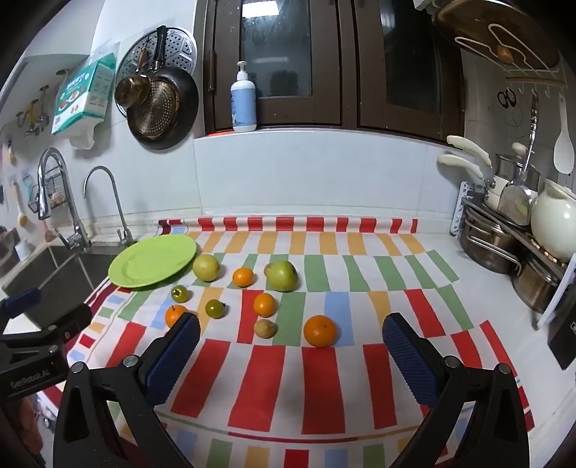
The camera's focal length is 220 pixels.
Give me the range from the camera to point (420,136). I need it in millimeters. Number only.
489
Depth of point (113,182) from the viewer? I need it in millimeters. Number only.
423
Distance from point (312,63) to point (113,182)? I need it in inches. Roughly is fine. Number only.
24
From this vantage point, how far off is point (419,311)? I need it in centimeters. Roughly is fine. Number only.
30
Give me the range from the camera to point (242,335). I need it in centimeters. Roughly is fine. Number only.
28
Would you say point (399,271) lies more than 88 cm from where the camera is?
No
